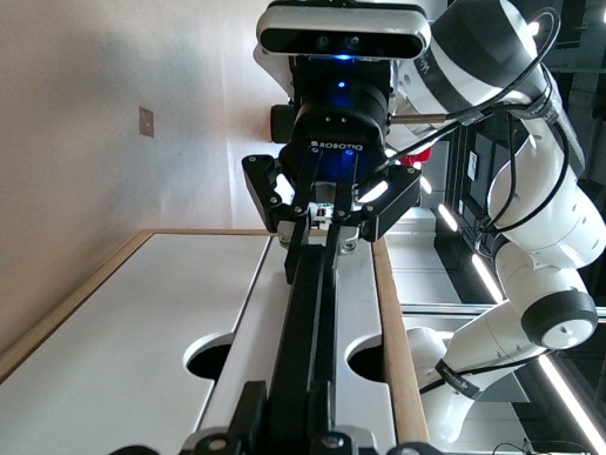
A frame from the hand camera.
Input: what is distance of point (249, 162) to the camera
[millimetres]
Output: Roughly 321 millimetres from the viewpoint.
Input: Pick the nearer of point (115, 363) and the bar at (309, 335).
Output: The nearer one is the bar at (309, 335).
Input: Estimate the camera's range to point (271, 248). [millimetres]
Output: Roughly 338 millimetres from the viewpoint.
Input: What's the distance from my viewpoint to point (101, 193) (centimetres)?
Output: 32.8 centimetres, roughly.
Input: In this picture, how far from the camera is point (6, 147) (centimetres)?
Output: Approximately 23.5 centimetres.
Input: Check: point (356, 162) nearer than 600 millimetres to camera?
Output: Yes
